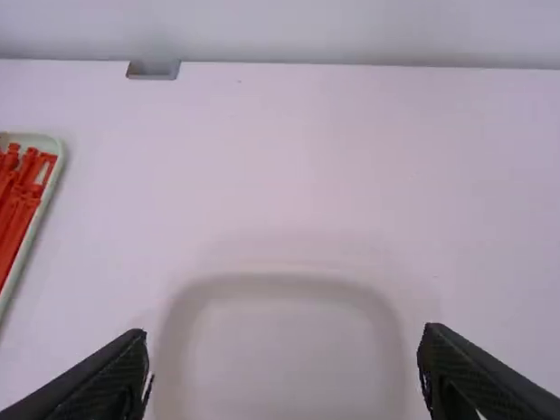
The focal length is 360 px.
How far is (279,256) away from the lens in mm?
325

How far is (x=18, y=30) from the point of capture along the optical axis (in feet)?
1.47

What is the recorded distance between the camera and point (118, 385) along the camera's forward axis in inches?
3.09

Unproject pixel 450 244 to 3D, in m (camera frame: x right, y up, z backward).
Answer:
(0.157, -0.032, -0.324)

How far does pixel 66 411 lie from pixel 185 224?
0.29 metres

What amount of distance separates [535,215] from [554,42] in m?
0.22

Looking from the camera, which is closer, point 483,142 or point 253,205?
point 253,205

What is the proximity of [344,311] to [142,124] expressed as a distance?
298mm

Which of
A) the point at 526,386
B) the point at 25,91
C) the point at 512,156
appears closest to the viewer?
the point at 526,386

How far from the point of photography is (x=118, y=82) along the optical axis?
0.44m

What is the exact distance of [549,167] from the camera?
1.177 feet

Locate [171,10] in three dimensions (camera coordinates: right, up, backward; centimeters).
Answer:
(-12.5, 23.0, -41.0)

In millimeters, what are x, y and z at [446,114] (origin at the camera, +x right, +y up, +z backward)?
(187, 107, -395)

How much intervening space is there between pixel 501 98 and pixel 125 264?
17.41 inches

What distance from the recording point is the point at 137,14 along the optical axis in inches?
16.48

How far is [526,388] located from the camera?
60 millimetres

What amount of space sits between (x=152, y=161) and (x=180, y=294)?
0.15m

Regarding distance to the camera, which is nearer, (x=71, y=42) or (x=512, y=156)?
(x=512, y=156)

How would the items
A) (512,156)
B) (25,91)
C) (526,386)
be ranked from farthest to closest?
(25,91)
(512,156)
(526,386)

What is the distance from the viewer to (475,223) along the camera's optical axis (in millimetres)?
333

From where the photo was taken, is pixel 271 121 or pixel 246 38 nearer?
pixel 271 121

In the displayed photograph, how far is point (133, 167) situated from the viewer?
0.38 meters

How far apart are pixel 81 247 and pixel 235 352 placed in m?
0.18
